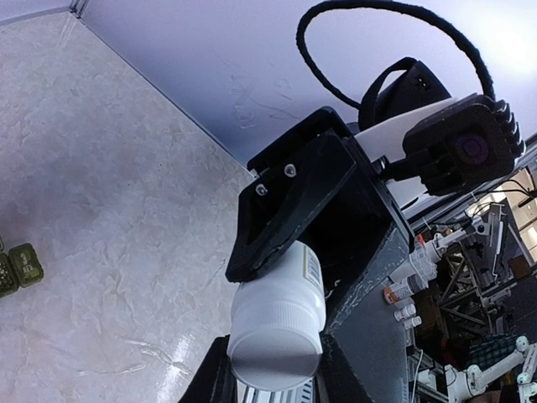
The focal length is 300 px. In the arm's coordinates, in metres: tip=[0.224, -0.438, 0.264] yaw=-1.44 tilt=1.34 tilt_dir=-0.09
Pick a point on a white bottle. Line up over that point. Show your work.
White bottle: pixel (278, 310)
Going straight down, the gripper lands at: (102, 389)
Offset right in the image ≈ -0.015 m (as if seen from straight overhead; perspective puts the point's pixel right of the landing spot)
Offset up in the image ≈ 0.004 m
Image right, in the arm's axes = (cos(yaw), sin(yaw)) = (cos(-1.44), sin(-1.44)) = (0.130, -0.991)
Image up, in the arm's axes = (-sin(yaw), cos(yaw)) = (0.991, 0.130)
Move = offset right × image right + offset up × image up = -0.015 × (0.130, -0.991) + 0.004 × (0.991, 0.130) = (0.002, 0.015) m
New position = tip + move = (0.224, -0.438) + (0.002, 0.015) = (0.226, -0.423) m
Distance to move = √(0.002² + 0.015²) = 0.015 m
Lined up before the move (within 0.02 m)? 0.015 < 0.02, so yes
